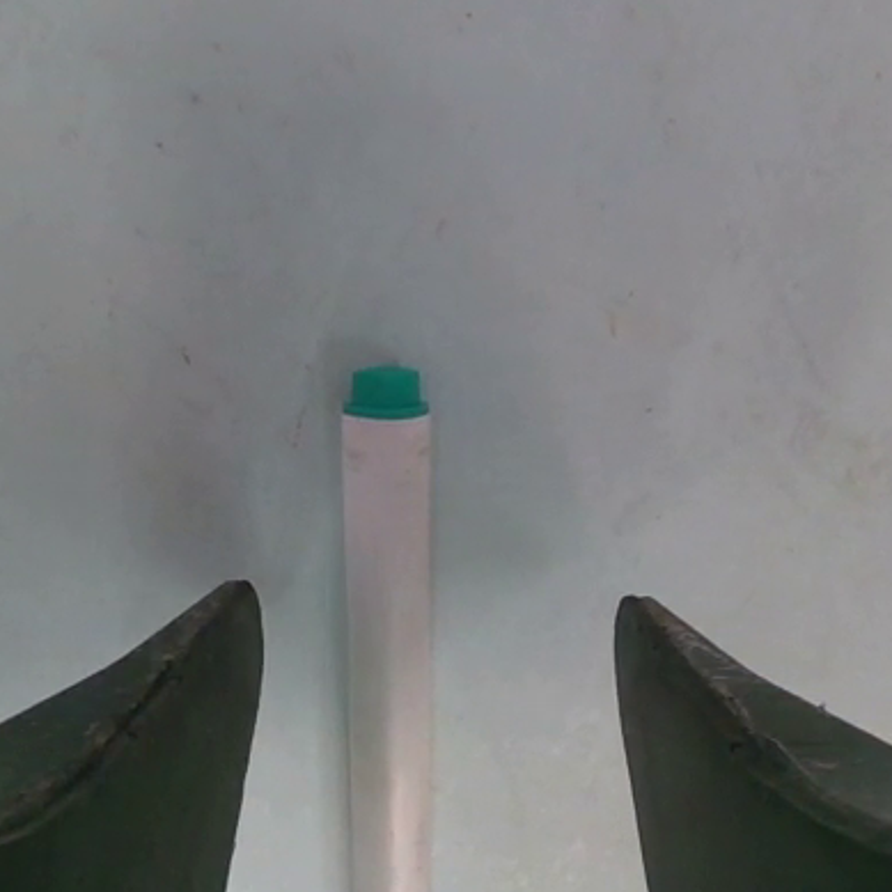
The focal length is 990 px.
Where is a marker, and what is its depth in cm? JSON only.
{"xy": [384, 418], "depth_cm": 14.5}
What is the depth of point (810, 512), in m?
0.17
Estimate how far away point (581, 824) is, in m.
0.17
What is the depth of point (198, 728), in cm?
11.3
